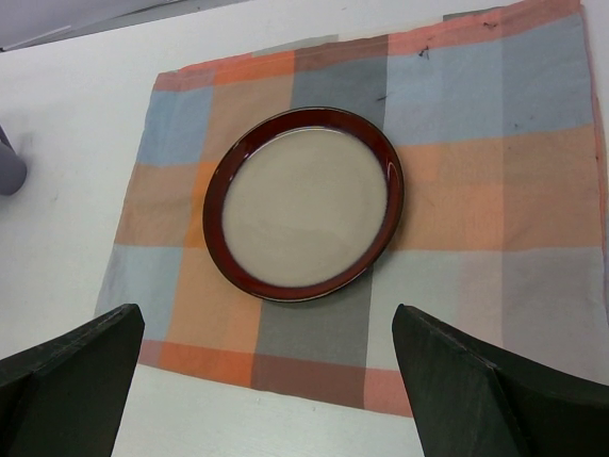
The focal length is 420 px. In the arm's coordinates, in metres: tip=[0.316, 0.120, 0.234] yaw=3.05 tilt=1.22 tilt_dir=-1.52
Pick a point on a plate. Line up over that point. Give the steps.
Plate: at (305, 196)
Going straight down, the gripper lands at: (373, 363)
Error right in the image: about -0.052 m
Error up in the image: about 0.165 m
Image right, in the arm's axes = (cos(yaw), sin(yaw)) = (cos(3.05), sin(3.05)) = (-0.996, 0.091)
Image up, in the arm's axes = (-sin(yaw), cos(yaw)) = (-0.091, -0.996)
Move = error right * image right + error up * image up = -0.052 * (-0.996, 0.091) + 0.165 * (-0.091, -0.996) = (0.037, -0.169) m
Goal = tip + move = (0.316, 0.120) + (0.037, -0.169) = (0.353, -0.049) m
Length of the move = sqrt(0.037^2 + (-0.169)^2) = 0.173 m
Lined up already (within 0.02 m)? 0.173 >= 0.02, so no
